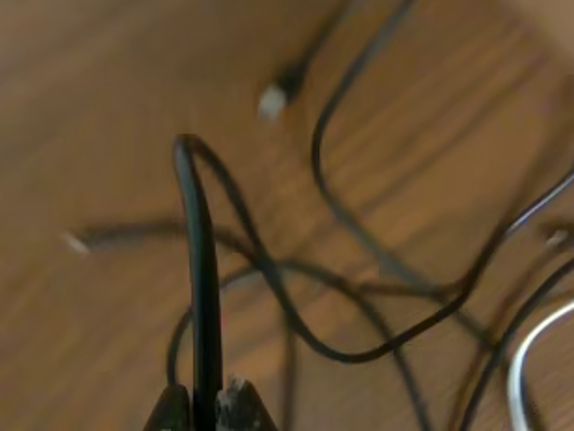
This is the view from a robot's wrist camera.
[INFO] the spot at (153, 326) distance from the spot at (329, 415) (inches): 4.2
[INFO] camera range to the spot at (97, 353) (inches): 12.9
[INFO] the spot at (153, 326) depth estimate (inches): 13.0
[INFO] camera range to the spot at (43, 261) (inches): 13.4
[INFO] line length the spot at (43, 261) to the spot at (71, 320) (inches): 1.6
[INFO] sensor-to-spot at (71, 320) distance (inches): 13.0
